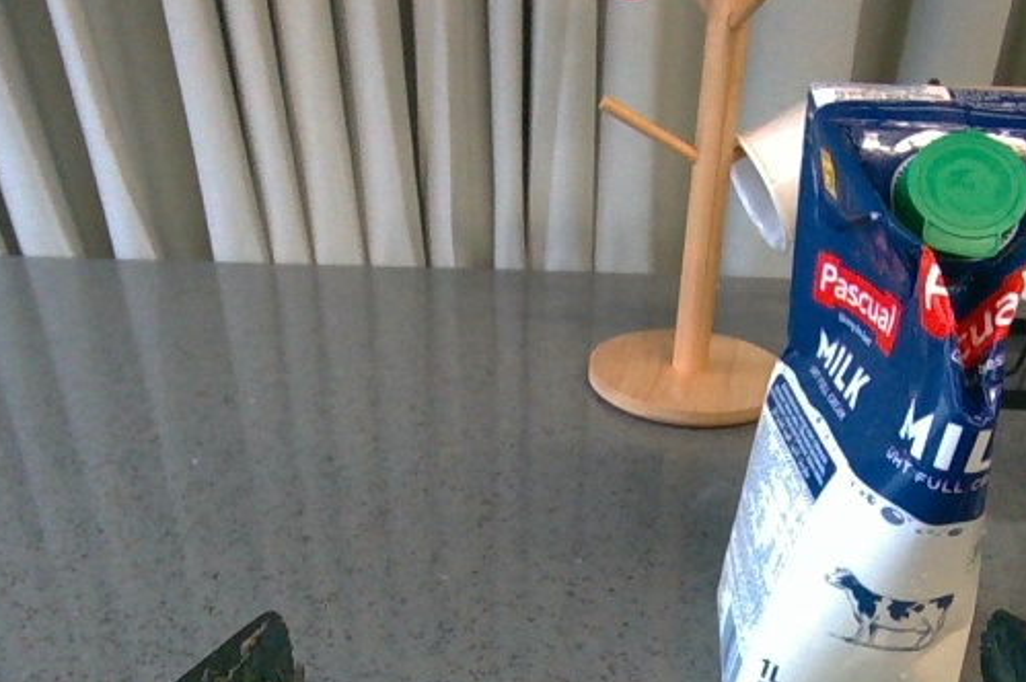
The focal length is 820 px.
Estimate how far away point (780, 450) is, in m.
0.269
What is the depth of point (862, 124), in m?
0.212
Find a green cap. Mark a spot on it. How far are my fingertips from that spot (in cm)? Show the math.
Where the fingertips would meet: pixel (621, 625), depth: about 10.2 cm
Green cap: pixel (963, 187), depth: about 19.9 cm
Ahead = object depth - fingertip depth = 19.9 - 10.2 = 9.7 cm
Right of the fingertips: about 9.2 cm
Down from the fingertips: about -8.6 cm
Distance = sqrt(ahead^2 + right^2 + down^2) = sqrt(9.7^2 + 9.2^2 + (-8.6)^2) = 15.9 cm
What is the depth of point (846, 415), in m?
0.233
